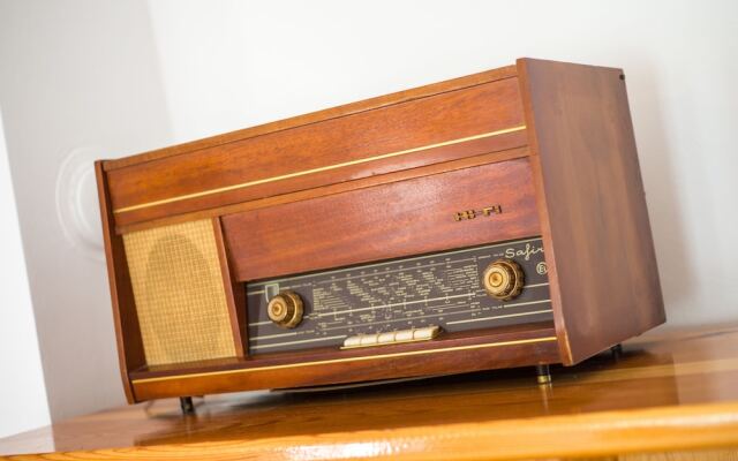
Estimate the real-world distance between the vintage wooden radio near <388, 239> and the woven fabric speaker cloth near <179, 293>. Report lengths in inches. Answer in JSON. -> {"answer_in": 11.7}
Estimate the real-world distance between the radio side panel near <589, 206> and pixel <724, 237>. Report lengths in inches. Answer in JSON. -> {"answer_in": 13.5}
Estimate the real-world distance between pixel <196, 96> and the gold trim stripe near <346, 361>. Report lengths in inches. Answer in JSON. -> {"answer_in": 29.6}
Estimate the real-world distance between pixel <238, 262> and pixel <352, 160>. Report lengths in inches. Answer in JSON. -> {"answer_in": 8.1}
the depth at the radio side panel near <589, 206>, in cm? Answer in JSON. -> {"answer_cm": 161.8}
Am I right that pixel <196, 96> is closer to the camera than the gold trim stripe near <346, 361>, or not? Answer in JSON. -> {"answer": false}
